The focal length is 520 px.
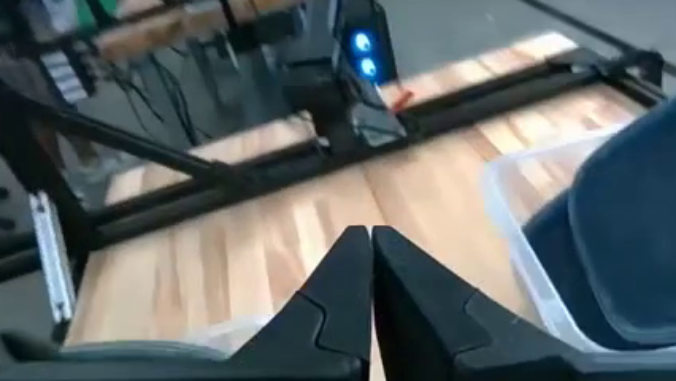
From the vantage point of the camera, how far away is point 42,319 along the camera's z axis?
0.604m

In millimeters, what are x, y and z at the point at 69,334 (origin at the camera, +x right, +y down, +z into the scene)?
(-297, 158, 568)

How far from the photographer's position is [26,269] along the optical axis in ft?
2.210

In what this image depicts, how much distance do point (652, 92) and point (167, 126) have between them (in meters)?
1.463

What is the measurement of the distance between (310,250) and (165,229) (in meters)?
0.220

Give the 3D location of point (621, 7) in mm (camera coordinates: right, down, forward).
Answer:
(1537, -995, 2757)

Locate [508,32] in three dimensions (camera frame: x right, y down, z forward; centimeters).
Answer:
(95.1, -88.3, 284.7)

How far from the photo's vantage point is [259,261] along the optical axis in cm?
58.9

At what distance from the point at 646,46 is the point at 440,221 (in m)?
2.353

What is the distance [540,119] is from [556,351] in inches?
25.96

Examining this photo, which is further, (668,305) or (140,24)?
(140,24)

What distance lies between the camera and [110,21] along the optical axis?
1.609 metres

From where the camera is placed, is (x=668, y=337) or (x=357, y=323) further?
(x=668, y=337)

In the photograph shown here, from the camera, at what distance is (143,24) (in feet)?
5.031

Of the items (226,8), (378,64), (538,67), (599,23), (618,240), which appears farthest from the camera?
(599,23)

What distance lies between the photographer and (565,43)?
0.791m

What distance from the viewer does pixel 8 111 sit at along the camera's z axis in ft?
1.797

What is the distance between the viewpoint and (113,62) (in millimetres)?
1623

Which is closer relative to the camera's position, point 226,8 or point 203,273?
point 203,273

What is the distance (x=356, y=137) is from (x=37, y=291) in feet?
1.483

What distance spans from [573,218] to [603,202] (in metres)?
0.022

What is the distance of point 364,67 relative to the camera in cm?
227.3

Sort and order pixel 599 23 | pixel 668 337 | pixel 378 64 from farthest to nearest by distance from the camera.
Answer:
pixel 599 23 → pixel 378 64 → pixel 668 337
